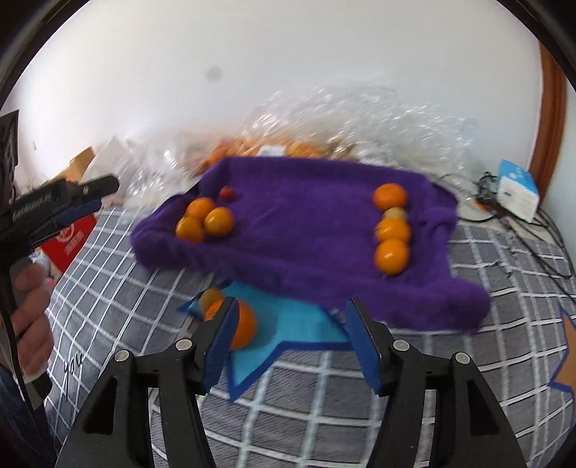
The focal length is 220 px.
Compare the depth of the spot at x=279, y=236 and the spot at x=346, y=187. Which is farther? the spot at x=346, y=187
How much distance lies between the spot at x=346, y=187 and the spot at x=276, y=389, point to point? about 26.5 centimetres
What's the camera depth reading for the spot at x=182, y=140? about 37.2 centimetres
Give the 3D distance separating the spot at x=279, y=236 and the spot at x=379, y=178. about 16.4 centimetres
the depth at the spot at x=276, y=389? about 13.8 centimetres
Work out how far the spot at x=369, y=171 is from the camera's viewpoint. about 28.9 centimetres
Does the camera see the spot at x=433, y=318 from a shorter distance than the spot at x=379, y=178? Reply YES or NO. YES
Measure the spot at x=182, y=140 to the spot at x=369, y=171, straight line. about 35.7 centimetres
